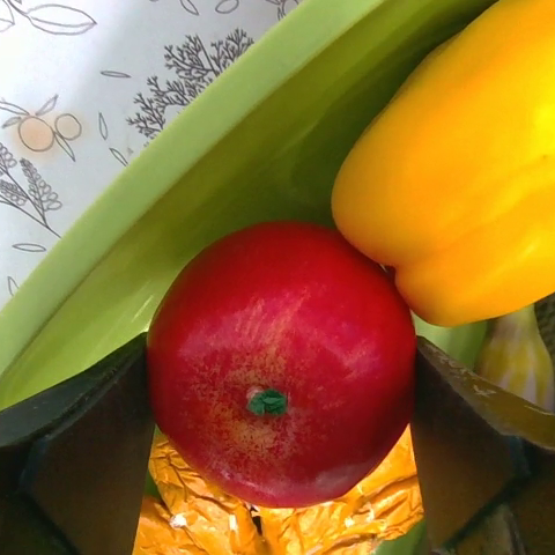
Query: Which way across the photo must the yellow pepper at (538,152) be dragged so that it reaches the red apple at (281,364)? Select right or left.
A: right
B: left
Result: B
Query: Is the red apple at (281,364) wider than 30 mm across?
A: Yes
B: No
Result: A
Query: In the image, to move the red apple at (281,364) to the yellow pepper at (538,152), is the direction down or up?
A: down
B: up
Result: B
